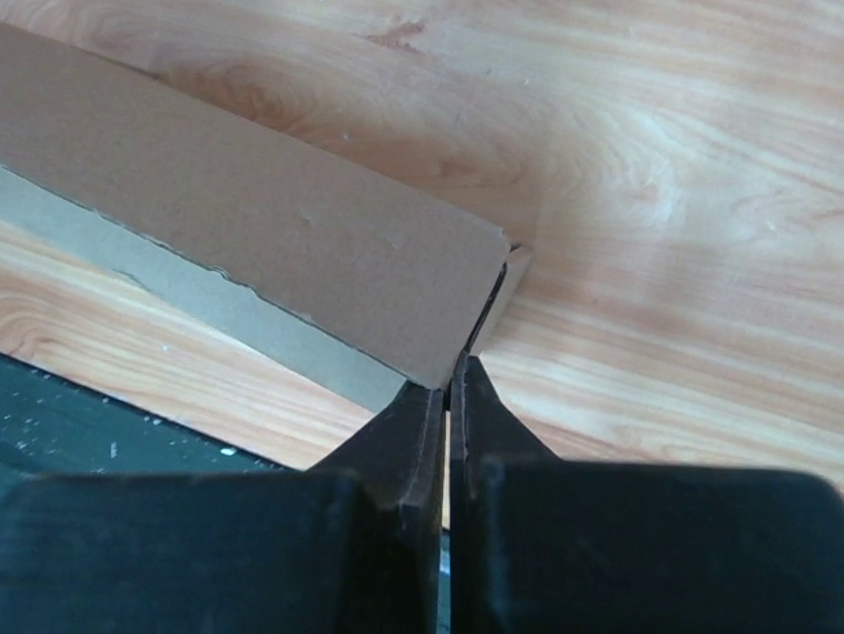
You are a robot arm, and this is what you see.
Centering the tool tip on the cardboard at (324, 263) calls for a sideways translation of 2.4 cm left.
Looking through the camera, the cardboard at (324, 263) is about 14.6 cm away.
